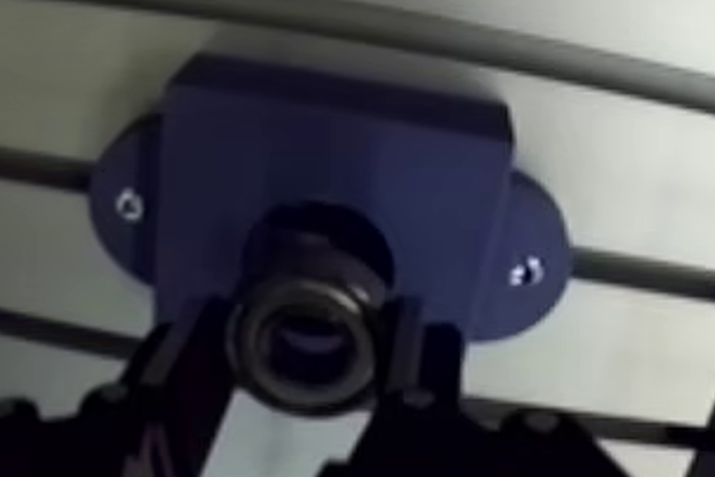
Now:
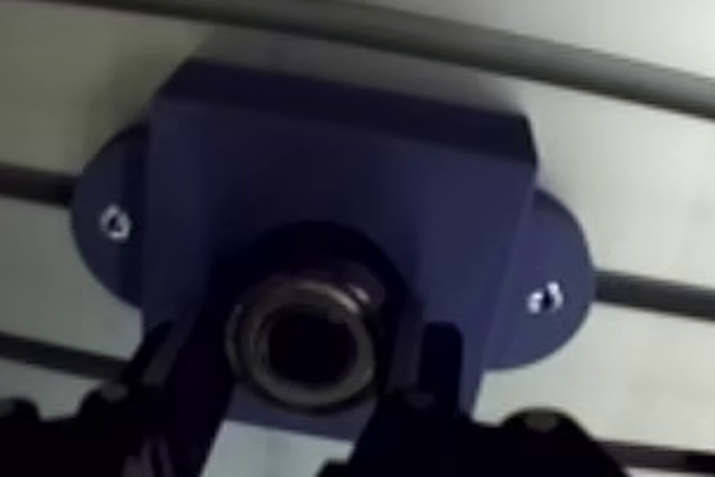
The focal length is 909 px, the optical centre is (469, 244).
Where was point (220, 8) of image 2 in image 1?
[227, 7]
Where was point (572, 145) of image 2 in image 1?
[548, 130]
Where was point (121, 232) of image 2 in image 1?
[135, 214]
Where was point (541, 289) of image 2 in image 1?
[522, 264]
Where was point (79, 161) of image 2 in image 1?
[95, 149]
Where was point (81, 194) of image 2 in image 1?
[98, 179]
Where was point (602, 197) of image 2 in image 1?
[580, 179]
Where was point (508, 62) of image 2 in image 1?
[491, 55]
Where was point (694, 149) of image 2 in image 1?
[664, 135]
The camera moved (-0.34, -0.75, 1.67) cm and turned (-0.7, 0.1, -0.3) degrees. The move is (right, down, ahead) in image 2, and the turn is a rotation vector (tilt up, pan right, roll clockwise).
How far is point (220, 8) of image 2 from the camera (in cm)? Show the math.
In image 1: (227, 7)
Lens distortion: too large to triangulate
Depth ~ 18.4 cm
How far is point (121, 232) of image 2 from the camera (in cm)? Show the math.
In image 1: (135, 214)
Lens distortion: too large to triangulate
Depth ~ 19.1 cm
